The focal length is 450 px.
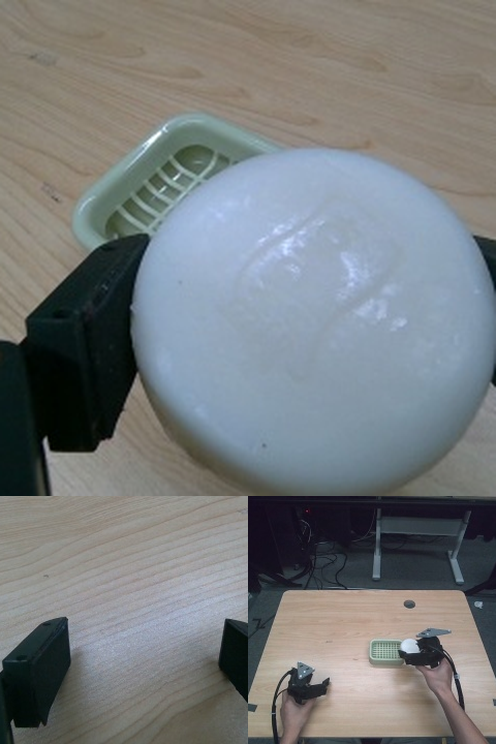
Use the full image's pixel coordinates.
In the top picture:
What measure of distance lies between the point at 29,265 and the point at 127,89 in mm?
127

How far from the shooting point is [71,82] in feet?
0.967

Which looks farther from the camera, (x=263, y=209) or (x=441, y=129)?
(x=441, y=129)

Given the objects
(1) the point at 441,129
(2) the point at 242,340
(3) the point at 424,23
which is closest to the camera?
(2) the point at 242,340

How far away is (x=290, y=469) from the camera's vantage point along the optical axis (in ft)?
0.210

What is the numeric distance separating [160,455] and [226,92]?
20.0cm

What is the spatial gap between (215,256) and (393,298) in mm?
30

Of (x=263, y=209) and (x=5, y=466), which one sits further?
(x=263, y=209)

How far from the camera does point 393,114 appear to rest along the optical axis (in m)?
0.242

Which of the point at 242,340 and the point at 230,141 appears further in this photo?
the point at 230,141

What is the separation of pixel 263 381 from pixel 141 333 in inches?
0.90

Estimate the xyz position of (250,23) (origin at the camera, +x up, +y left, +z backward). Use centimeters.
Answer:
(15.1, -0.2, -30.2)

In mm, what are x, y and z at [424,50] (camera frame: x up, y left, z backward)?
(119, -107, -265)

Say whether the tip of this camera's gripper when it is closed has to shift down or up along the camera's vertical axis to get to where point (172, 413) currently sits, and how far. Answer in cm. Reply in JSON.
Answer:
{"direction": "down", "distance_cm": 1.9}

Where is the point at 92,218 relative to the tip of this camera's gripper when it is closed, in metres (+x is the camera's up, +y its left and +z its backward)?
(0.019, 0.079, -0.081)

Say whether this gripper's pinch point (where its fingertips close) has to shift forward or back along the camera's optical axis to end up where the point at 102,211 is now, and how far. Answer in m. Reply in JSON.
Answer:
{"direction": "forward", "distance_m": 0.086}

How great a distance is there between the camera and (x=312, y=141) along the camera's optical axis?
0.786 feet

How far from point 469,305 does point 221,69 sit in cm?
24.8

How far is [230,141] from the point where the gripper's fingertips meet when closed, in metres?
0.113

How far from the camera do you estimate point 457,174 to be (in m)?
0.216

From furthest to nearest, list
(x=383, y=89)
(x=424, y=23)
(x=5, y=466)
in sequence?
(x=424, y=23) > (x=383, y=89) > (x=5, y=466)

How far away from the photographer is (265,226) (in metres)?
0.077

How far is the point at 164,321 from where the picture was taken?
2.93 inches

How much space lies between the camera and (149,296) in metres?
0.078

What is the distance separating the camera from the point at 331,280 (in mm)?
72

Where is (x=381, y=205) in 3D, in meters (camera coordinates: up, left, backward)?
(0.007, -0.023, -0.077)
